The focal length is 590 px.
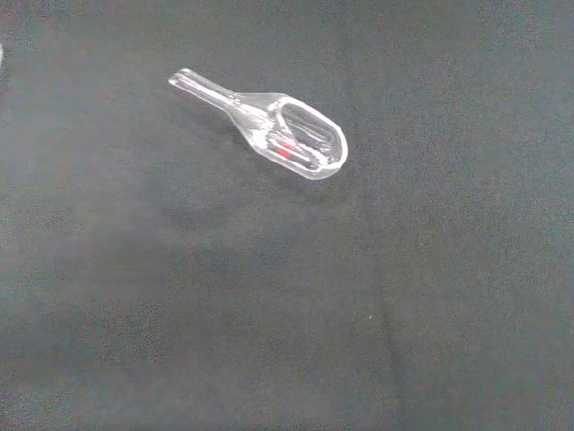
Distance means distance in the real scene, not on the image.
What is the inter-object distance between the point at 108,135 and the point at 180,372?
13.3 cm

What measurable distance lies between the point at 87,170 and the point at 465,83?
254 millimetres

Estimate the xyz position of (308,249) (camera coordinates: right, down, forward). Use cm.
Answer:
(1.1, 1.8, 31.1)

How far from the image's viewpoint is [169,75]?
350 mm

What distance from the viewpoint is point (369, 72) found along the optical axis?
1.280ft

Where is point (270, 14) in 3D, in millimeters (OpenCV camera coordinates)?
(-11, -133, 396)

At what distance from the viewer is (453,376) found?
29.4cm

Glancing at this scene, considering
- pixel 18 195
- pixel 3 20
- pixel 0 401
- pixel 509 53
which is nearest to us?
pixel 0 401

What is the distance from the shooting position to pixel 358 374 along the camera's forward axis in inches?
11.16

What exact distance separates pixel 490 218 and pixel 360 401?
14.1cm

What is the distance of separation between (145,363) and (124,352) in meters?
0.011

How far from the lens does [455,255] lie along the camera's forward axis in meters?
0.331

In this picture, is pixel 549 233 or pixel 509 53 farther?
pixel 509 53

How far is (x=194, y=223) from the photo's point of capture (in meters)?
0.304

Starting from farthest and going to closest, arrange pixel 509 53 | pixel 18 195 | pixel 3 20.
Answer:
pixel 509 53 > pixel 3 20 > pixel 18 195

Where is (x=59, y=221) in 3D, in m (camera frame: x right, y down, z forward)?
(-0.109, 0.003, 0.289)

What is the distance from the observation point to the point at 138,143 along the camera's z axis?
321 millimetres

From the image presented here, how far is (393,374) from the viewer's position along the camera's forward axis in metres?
0.287

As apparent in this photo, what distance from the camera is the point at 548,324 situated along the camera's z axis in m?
0.322

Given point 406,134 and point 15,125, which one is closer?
point 15,125

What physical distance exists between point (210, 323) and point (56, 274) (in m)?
0.074

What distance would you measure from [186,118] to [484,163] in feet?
0.606

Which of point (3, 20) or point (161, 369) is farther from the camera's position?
point (3, 20)
